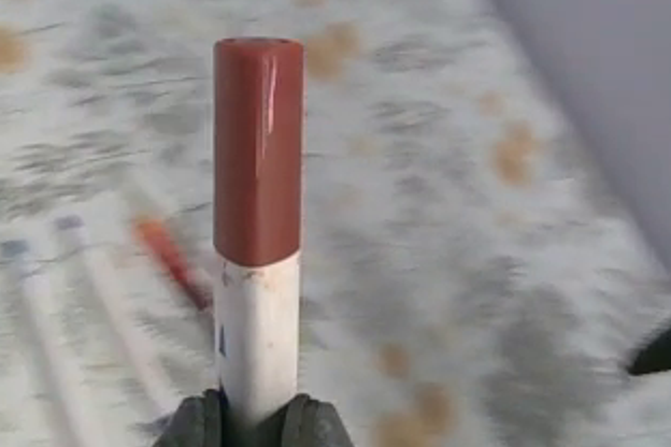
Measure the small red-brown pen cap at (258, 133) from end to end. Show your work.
Actual size ≈ 3.0 cm
Opposite edges: (257, 265), (260, 40)
Size in pixels = √((260 - 257)² + (265 - 40)²) = 225 px
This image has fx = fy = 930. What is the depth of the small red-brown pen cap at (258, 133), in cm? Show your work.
Depth = focal length · actual size / size in pixels = 930 · 3.0 / 225 = 12.4 cm
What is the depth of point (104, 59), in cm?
50.1
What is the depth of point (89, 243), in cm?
44.5
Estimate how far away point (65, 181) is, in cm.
45.3
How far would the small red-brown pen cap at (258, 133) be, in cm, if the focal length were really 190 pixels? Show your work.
Depth = focal length · actual size / size in pixels = 190 · 3.0 / 225 = 2.5 cm
